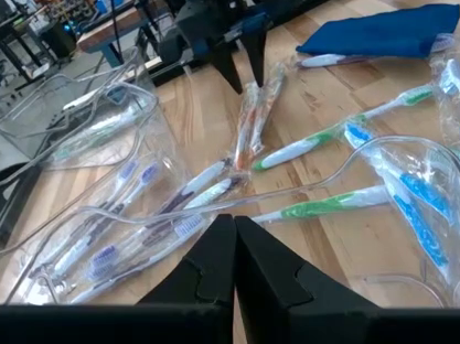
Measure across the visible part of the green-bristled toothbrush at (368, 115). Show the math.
True size: about 19.0 cm
Edge pixels: (253, 167), (431, 88)
Size in pixels = sqrt((431 - 253)^2 + (167 - 88)^2) = 195 px
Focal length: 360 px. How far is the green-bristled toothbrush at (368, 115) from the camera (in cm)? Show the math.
Depth = focal length * true size / size in pixels = 360 * 19.0 / 195 = 35.1 cm
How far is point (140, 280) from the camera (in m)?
0.335
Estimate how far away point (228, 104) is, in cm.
52.6
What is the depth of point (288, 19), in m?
0.662
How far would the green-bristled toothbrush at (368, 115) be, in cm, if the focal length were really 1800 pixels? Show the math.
Depth = focal length * true size / size in pixels = 1800 * 19.0 / 195 = 175.4 cm
